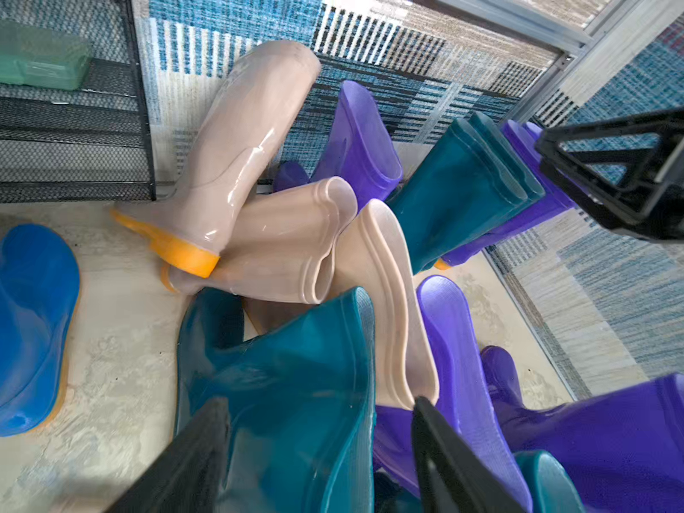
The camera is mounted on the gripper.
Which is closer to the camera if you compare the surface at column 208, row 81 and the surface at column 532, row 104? the surface at column 208, row 81
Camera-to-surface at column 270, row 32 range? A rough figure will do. 39 cm
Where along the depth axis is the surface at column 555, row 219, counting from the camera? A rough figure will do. 71 cm
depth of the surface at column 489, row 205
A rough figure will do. 44 cm
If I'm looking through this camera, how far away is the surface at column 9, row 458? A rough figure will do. 27 cm
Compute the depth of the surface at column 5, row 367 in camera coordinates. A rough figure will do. 21 cm
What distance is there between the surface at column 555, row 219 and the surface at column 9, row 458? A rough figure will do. 99 cm
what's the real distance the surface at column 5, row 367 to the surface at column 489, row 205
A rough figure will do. 55 cm
